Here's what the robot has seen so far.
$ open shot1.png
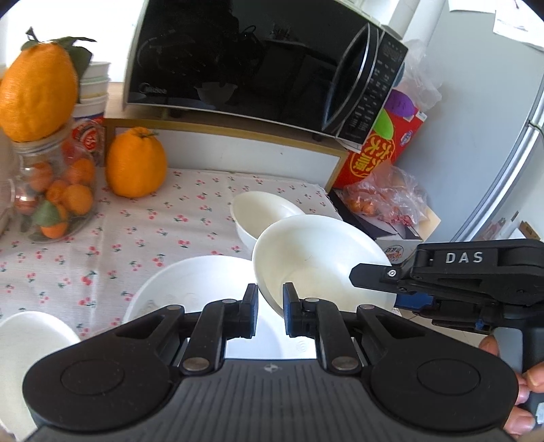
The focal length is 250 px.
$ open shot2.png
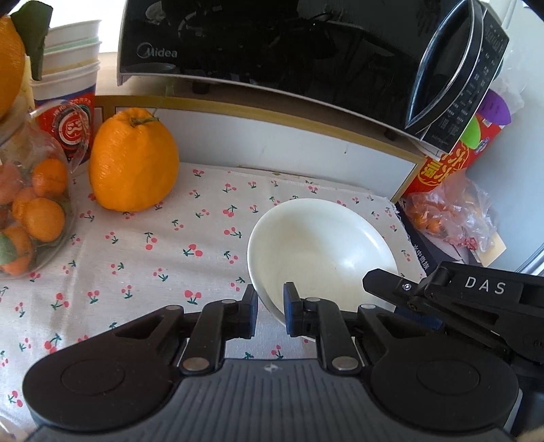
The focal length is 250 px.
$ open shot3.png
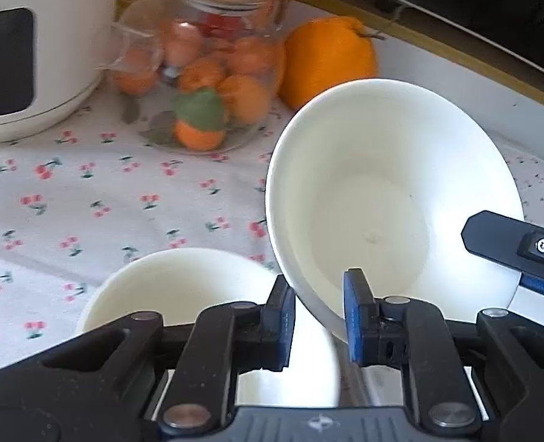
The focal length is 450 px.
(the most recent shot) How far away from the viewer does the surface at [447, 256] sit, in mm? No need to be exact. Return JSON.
{"estimate_mm": 191}

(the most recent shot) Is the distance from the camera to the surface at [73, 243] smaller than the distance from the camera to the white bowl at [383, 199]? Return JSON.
{"estimate": false}

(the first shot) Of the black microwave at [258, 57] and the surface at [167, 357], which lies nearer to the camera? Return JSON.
{"estimate": "surface at [167, 357]"}

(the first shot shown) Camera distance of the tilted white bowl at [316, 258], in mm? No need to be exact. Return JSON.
{"estimate_mm": 208}

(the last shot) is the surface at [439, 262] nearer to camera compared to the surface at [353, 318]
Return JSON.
{"estimate": false}

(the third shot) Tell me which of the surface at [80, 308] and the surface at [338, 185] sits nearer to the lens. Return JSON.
{"estimate": "surface at [338, 185]"}

